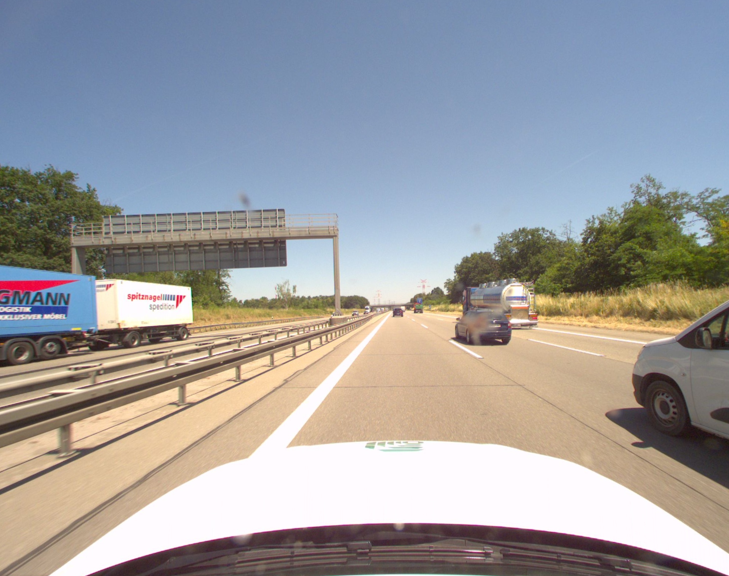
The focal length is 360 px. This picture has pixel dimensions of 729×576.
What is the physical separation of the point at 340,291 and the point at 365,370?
1922 cm

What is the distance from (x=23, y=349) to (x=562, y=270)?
60.3m

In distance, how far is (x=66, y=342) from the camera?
18.0 metres

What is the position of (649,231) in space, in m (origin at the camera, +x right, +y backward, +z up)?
(29.76, -35.48, 5.78)

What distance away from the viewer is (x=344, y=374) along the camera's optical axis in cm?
831

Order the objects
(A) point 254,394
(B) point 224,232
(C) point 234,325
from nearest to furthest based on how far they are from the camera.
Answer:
(A) point 254,394 < (B) point 224,232 < (C) point 234,325

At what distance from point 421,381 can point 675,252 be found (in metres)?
33.1

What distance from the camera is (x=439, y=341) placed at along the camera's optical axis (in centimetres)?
1622

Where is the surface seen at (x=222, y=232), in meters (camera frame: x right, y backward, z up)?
(-11.04, -29.53, 4.28)

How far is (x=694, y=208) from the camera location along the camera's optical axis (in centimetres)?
4726

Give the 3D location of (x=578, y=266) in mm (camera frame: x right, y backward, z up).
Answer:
(26968, -43163, 2659)

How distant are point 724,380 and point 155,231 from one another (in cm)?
3358

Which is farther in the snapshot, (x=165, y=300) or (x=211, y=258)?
(x=211, y=258)

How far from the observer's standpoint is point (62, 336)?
59.2 feet

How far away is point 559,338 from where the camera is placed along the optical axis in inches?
641

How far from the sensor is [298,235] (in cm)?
2780

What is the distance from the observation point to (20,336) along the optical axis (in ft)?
52.9

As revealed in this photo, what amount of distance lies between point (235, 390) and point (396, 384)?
312cm

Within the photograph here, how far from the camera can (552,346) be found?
12915 mm

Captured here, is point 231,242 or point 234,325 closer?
point 231,242

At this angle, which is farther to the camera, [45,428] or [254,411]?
[254,411]

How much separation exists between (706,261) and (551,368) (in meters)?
31.7

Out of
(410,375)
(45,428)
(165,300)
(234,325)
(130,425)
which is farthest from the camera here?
(234,325)
